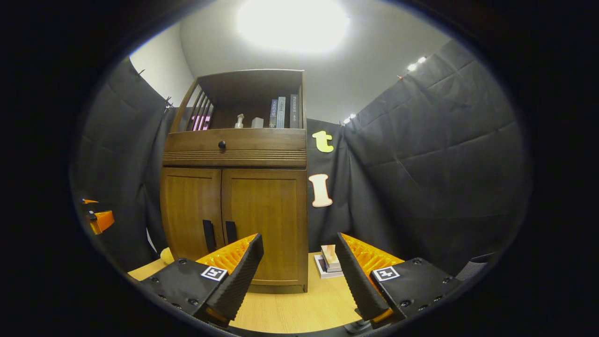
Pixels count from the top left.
<question>What's the camera depth reading for pixel (x=277, y=58)?
A. 96.0 inches
B. 33.5 inches
C. 56.7 inches
D. 19.8 inches</question>
<answer>C. 56.7 inches</answer>
<question>What's the camera depth reading for pixel (x=356, y=146)?
A. 47.8 inches
B. 230.2 inches
C. 104.9 inches
D. 21.8 inches</question>
<answer>A. 47.8 inches</answer>
<question>What's the camera depth reading for pixel (x=276, y=116)?
A. 25.0 inches
B. 17.7 inches
C. 35.2 inches</question>
<answer>A. 25.0 inches</answer>
<question>What's the camera depth reading for pixel (x=360, y=196)?
A. 27.9 inches
B. 18.2 inches
C. 42.9 inches</question>
<answer>C. 42.9 inches</answer>
<question>What's the camera depth reading for pixel (x=267, y=123)?
A. 19.9 inches
B. 33.2 inches</question>
<answer>B. 33.2 inches</answer>
<question>What's the camera depth reading for pixel (x=245, y=183)?
A. 16.8 inches
B. 11.9 inches</question>
<answer>A. 16.8 inches</answer>
